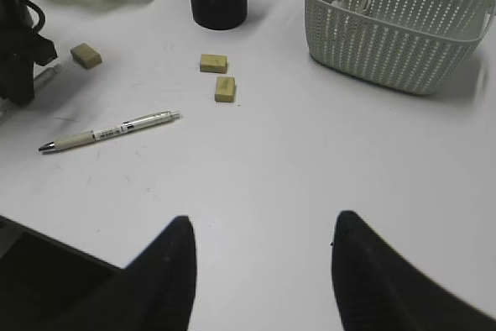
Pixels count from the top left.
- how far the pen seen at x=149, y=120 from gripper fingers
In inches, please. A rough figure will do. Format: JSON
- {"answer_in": 14}
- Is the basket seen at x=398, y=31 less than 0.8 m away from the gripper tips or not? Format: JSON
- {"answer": true}
